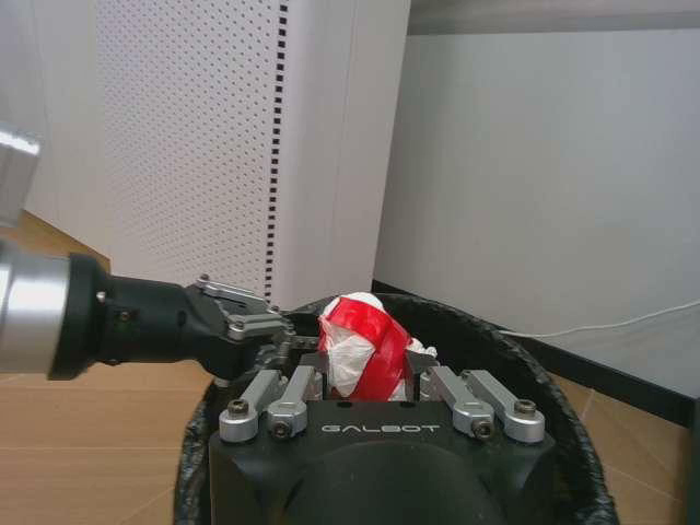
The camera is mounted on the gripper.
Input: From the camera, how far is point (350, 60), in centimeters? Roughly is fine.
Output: The camera is separated from point (350, 60) by 65 cm.
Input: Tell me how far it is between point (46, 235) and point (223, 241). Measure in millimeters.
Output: Measured point to point, point (46, 235) and point (223, 241) are 1065 mm apart.
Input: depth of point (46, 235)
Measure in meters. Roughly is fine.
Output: Measured from the camera, point (46, 235) is 1.43 m away.
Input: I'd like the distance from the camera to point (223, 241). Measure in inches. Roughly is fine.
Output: The z-distance from the camera to point (223, 241) is 28 in.
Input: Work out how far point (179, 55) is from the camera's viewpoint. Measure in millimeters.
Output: Point (179, 55) sits 690 mm from the camera.
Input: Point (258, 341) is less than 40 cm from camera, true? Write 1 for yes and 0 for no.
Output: 1
